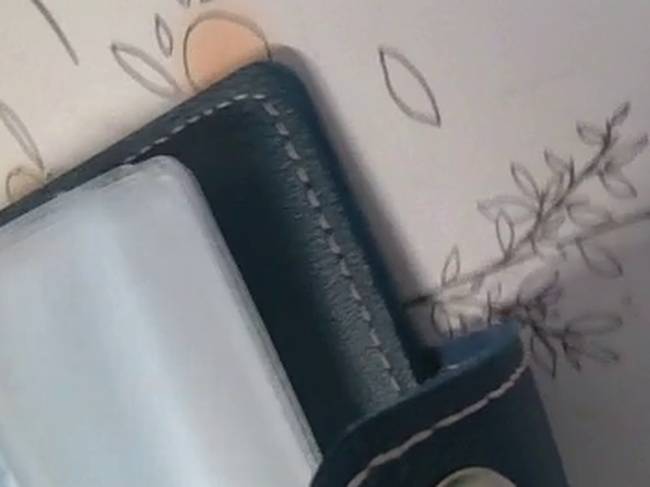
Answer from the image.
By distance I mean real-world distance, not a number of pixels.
- Tell me the distance between the point at x=54, y=358 and the point at x=123, y=32.
- 0.045 m.
- Compute the depth of the point at x=117, y=332 in camera coordinates.
- 0.110 m.
- Not the pixel distance, the real one: how far is the point at x=273, y=100 from the point at x=543, y=186?
- 0.033 m.
- Which is farther from the spot the photo was taken from, the point at x=543, y=186 or the point at x=54, y=358?
- The point at x=54, y=358.
- camera to the point at x=547, y=284 distance pls
- 0.086 m.
- From the camera's point of view, is the point at x=273, y=100 more than 0.14 m away? Write 1 for yes and 0 for no.
- 0
- Give me the direct distance from the point at x=547, y=284 to the point at x=50, y=62.
- 0.073 m.
